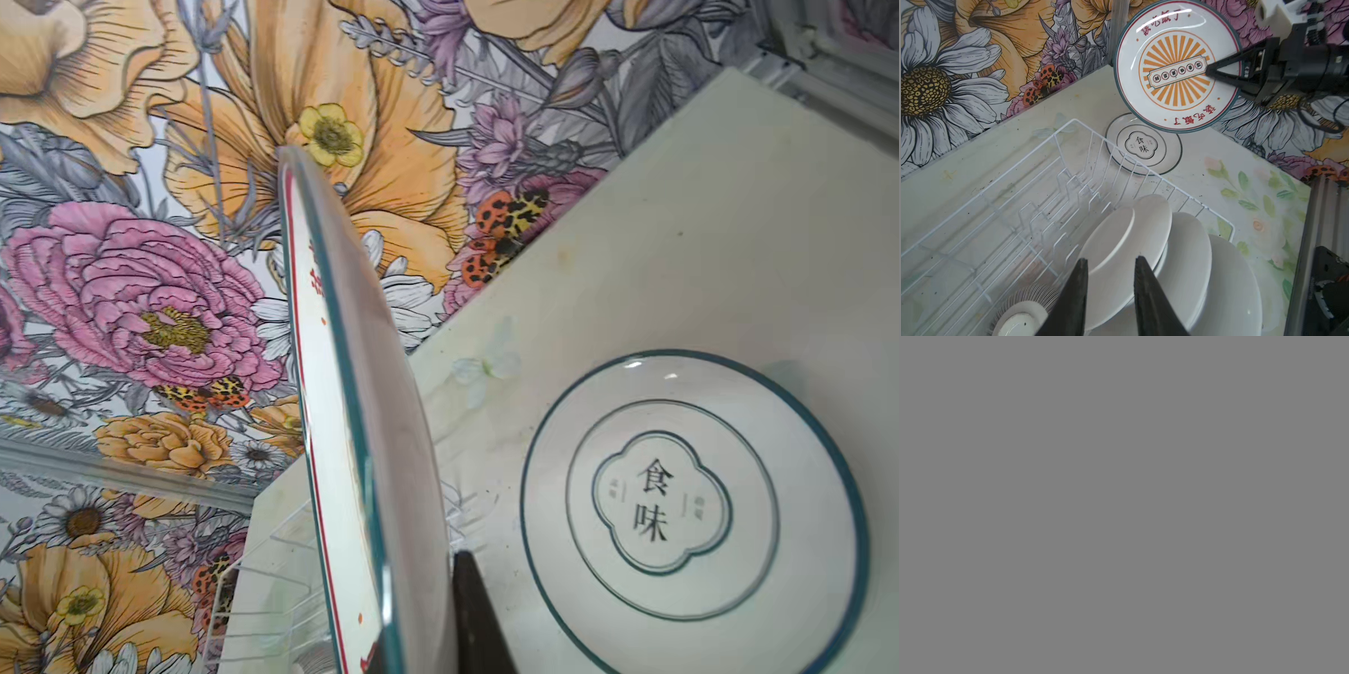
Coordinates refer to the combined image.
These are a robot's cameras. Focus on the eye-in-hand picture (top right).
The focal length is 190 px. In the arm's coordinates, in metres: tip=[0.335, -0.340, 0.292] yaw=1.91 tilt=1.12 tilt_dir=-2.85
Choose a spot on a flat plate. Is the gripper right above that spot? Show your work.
Flat plate: pixel (1143, 146)
Where the gripper would land: (1100, 293)
Error right in the image ≈ 0.112 m
Error up in the image ≈ 0.316 m
Image right, in the arm's axes = (cos(yaw), sin(yaw)) = (cos(1.91), sin(1.91)) = (-0.333, 0.943)
Image up, in the arm's axes = (-sin(yaw), cos(yaw)) = (-0.943, -0.333)
Move = error right × image right + error up × image up = 0.112 × (-0.333, 0.943) + 0.316 × (-0.943, -0.333) = (-0.335, 0.000) m
New position = tip + move = (0.335, -0.340) + (-0.335, 0.000) = (0.000, -0.340) m
Distance to move = √((-0.335)² + 0.000²) = 0.335 m
Lined up (within 0.02 m)? 0.335 ≥ 0.02, so no
